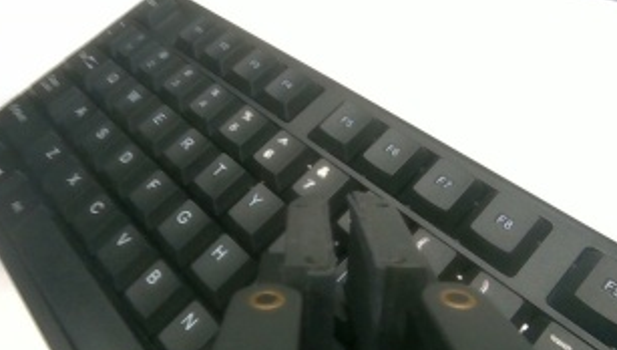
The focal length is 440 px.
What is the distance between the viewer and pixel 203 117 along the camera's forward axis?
15.8cm

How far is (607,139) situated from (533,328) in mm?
84

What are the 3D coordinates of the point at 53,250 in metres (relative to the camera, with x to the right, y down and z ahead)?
(-0.085, 0.025, 0.142)

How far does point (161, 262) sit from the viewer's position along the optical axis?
130mm

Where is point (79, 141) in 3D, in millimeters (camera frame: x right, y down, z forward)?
(-89, -13, 167)

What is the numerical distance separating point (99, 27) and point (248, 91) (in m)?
0.134

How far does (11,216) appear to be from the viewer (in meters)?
0.154

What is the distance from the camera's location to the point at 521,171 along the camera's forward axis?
0.149 metres

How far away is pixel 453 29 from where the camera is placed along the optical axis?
7.62 inches

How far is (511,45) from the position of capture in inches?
7.18

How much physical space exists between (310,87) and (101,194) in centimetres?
8.2

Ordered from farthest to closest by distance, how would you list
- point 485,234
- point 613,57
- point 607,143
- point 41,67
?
point 41,67 → point 613,57 → point 607,143 → point 485,234

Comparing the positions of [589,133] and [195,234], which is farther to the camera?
[589,133]

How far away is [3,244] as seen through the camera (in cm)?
15.2

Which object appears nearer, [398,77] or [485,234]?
[485,234]

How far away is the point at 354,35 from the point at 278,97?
0.067m

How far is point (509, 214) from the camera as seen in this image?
0.382 feet

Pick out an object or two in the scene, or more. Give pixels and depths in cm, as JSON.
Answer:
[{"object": "keyboard", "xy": [177, 182], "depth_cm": 15.1}]
